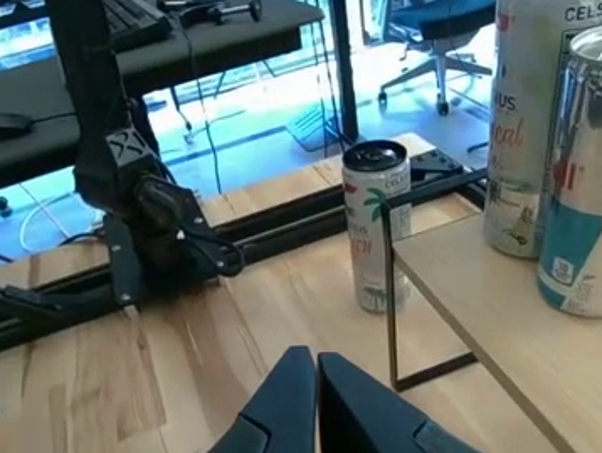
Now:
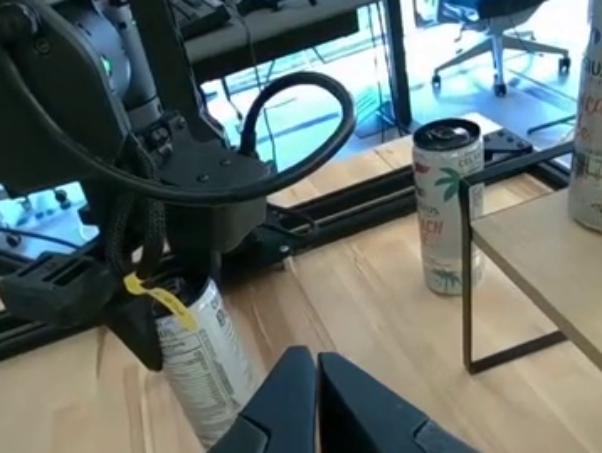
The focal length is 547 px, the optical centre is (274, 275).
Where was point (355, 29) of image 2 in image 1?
[298, 46]
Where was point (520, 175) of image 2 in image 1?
[450, 195]
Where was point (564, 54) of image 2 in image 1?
hidden
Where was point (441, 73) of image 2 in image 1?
[387, 90]
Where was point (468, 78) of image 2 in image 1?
[412, 96]
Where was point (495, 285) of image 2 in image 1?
[421, 304]
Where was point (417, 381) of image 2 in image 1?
hidden
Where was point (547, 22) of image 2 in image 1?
[486, 46]
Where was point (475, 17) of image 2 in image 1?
[419, 38]
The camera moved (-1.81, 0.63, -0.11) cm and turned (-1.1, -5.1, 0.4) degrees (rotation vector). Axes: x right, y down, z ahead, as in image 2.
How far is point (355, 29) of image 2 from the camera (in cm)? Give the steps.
Match in image 1: (298, 46)
Lens distortion: small
With the camera's turn undone = (298, 46) rotated by (1.1, 5.1, -0.4) degrees = (346, 31)
Shift in x = 346 − 355 = -9 px, too small to triangulate
Depth by eye ≈ 95.9 cm
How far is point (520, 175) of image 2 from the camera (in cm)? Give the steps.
Match in image 1: (450, 195)
Lens distortion: small
With the camera's turn undone = (450, 195) rotated by (1.1, 5.1, -0.4) degrees = (505, 180)
Shift in x = 505 − 520 = -15 px
Pixels from centre = 505 − 274 = 231 px
Depth = (focal length × move right − pixels from centre × move ahead) ÷ shift = (547 × (-1.81) − 231 × (-0.11)) ÷ (-15) = (-990.07 − (-25.41)) ÷ (-15) = -964.66 ÷ (-15) = 64.3 cm
